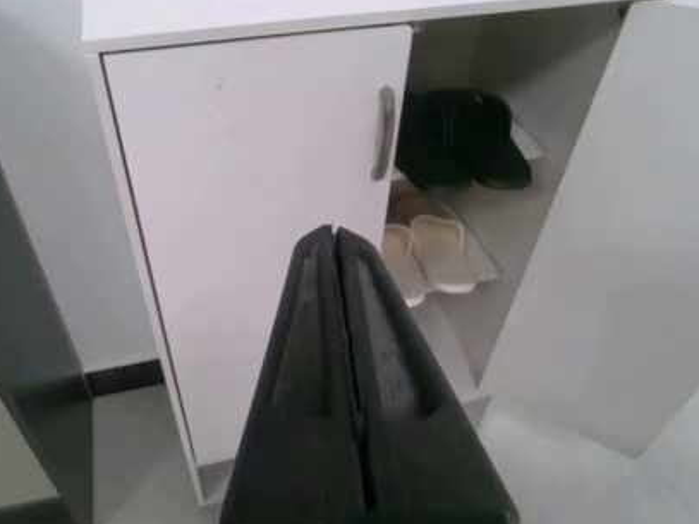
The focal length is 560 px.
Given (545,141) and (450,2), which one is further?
(545,141)

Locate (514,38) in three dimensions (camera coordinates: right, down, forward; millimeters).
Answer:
(208, -285, 746)

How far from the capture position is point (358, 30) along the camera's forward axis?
45.8 centimetres

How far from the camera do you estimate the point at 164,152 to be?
0.468 m

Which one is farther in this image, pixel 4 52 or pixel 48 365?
pixel 48 365

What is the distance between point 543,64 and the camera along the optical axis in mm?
701

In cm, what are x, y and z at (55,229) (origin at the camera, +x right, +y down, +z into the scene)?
(-43.3, -4.8, 78.6)

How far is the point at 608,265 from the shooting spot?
2.413 feet

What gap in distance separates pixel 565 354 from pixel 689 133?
0.351 m

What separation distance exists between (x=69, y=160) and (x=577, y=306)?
0.713m

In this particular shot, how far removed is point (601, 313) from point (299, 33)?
0.557 metres

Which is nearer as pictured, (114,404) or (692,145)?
(692,145)

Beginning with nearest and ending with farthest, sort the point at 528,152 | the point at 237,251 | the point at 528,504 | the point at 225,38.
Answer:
the point at 225,38 → the point at 237,251 → the point at 528,152 → the point at 528,504

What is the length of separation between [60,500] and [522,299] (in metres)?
0.715

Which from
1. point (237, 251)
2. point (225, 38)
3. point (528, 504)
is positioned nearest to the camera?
point (225, 38)

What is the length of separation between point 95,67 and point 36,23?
302 mm

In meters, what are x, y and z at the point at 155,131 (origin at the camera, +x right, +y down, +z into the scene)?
(-0.162, -0.109, 0.454)

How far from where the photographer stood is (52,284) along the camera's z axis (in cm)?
84.5

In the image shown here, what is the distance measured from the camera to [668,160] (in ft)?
2.096

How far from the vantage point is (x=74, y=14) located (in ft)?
2.046

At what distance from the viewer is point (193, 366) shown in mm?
664

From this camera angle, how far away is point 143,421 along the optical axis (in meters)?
1.000

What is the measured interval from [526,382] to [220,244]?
22.33 inches
